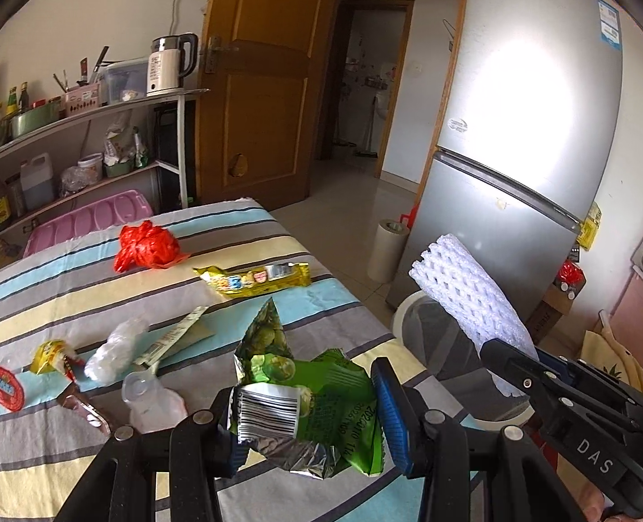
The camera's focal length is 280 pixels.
How far away from the viewer does the silver fridge located at (517,166) sit (centimeters)?
Approx. 55.5 centimeters.

Tell me the distance between the crumpled green snack bag located at (319,400) and the table located at (242,229). Use centimeters.
Approx. 33.3 centimeters.

Depth estimate for pixel (267,326), please. Use centimeters.
Approx. 9.7 centimeters.

Do you think the crumpled green snack bag located at (319,400) or pixel (354,134) is closer to the camera?
The crumpled green snack bag located at (319,400).

Work out how far the table located at (242,229) is from the camera's viewpoint. Use centimeters.
Approx. 38.1 centimeters.

